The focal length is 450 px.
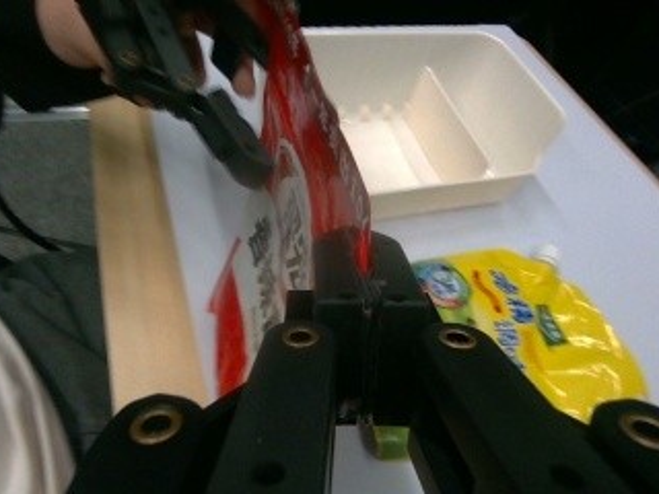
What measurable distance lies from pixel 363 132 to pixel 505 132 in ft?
0.433

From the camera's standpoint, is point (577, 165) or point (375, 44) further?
point (577, 165)

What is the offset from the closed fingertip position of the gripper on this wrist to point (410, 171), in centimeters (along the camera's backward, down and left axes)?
(-31.4, -7.7, -7.3)

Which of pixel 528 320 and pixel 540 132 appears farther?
pixel 540 132

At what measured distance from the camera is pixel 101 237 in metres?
0.345

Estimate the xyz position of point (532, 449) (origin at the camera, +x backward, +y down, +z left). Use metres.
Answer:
(-0.050, 0.022, -0.022)

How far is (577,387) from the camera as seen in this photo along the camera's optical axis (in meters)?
0.316

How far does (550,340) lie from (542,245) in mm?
103

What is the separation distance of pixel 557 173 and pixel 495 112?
0.101m

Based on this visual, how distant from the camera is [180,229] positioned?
34.2 cm

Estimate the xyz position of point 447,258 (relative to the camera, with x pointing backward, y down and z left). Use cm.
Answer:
(-35.6, 0.9, -9.2)

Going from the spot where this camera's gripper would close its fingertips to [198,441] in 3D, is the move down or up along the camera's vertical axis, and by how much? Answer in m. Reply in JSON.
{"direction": "down", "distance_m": 0.017}

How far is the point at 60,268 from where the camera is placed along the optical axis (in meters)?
0.361

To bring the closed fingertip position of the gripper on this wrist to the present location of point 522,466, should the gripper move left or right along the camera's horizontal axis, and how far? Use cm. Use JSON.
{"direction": "right", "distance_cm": 1.7}

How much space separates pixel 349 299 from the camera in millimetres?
79

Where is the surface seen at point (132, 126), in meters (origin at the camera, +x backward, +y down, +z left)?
(-0.413, -0.114, 0.186)

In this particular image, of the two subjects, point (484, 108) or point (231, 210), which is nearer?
point (231, 210)

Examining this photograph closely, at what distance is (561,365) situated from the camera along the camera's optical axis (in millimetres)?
328

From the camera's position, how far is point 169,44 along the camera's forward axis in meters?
0.170

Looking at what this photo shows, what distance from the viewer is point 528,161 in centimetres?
40.0

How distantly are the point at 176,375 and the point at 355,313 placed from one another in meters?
0.258

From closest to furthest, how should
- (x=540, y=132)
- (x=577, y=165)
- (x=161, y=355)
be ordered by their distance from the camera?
1. (x=161, y=355)
2. (x=540, y=132)
3. (x=577, y=165)

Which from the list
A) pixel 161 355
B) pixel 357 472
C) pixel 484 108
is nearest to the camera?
pixel 357 472

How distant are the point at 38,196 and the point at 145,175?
892mm

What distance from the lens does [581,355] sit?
33.3 centimetres

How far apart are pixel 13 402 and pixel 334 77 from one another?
345mm

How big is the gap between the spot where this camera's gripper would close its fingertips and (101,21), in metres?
0.141
